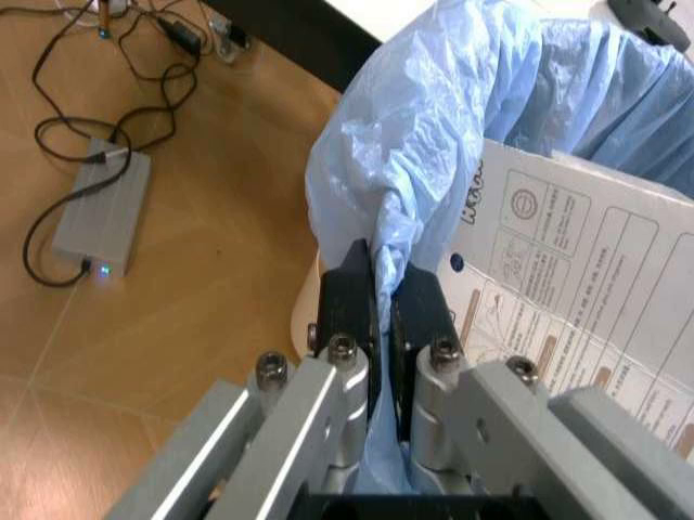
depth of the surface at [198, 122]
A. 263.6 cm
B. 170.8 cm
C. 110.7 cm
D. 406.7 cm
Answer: C.
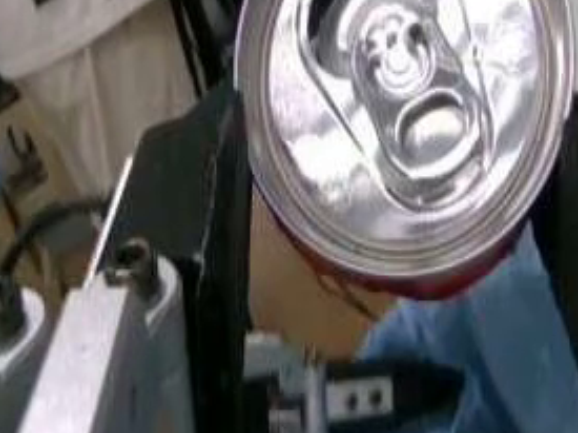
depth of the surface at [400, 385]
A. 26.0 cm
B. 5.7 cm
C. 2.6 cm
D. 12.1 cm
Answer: A.
